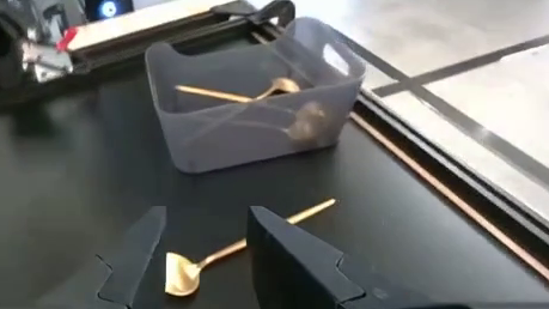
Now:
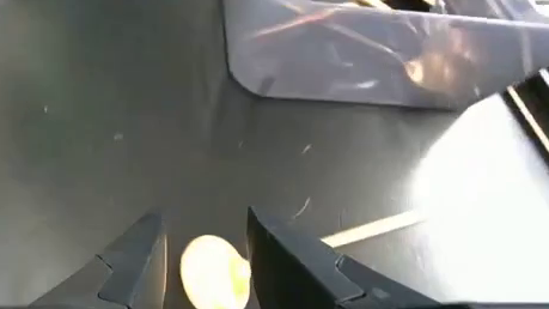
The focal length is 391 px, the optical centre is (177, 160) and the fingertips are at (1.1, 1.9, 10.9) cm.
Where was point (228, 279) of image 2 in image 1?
[175, 272]
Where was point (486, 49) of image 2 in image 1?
[329, 104]
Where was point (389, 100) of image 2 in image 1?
[281, 152]
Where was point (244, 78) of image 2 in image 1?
[181, 166]
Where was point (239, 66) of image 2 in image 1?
[177, 161]
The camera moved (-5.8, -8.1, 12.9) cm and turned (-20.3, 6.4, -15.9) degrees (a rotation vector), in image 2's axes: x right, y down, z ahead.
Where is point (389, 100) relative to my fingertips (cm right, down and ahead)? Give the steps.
In image 1: (281, 152)
Lens distortion: small
Corrected for the turn = (281, 152) rotated by (20.3, -6.4, 15.9) degrees = (258, 35)
Parallax in x = 258 - 389 = -131 px
Pixels from centre = 258 - 177 = 81 px
Depth = (focal length * move right - pixels from centre * move ahead) / parallax = (391 * (-5.8) - 81 * 12.9) / (-131) = (-2267.8 - 1044.9) / (-131) = -3312.7 / (-131) = 25.3 cm
Right of the camera ≈ 13.9 cm
Down from the camera ≈ -4.0 cm
From the fingertips = (right, down, depth) - fingertips = (13.9, -4.0, 25.3) - (1.1, 1.9, 10.9) = (12.8, -5.9, 14.4) cm
Would the fingertips close on that exact spot? no
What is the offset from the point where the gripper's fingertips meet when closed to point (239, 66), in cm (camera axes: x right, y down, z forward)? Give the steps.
In image 1: (177, 161)
Lens distortion: small
Corrected for the turn = (177, 161) rotated by (20.3, -6.4, 15.9) degrees = (152, 11)
Parallax in x = 152 - 239 = -87 px
Pixels from centre = 152 - 177 = -25 px
Depth = (focal length * move right - pixels from centre * move ahead) / parallax = (391 * (-5.8) - (-25) * 12.9) / (-87) = (-2267.8 - (-322.5)) / (-87) = -1945.3 / (-87) = 22.4 cm
Right of the camera = (x - centre x) * depth / focal length = (239 - 177) * 22.4 / 391 = 3.6 cm
Down from the camera = (y - centre y) * depth / focal length = (66 - 160) * 22.4 / 391 = -5.4 cm
From the fingertips = (right, down, depth) - fingertips = (3.6, -5.4, 22.4) - (1.1, 1.9, 10.9) = (2.5, -7.3, 11.5) cm
Would the fingertips close on that exact spot? no
